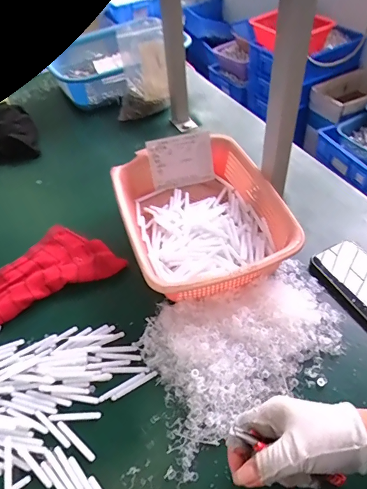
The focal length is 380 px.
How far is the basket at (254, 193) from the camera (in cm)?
57.0
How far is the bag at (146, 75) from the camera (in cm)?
79.4
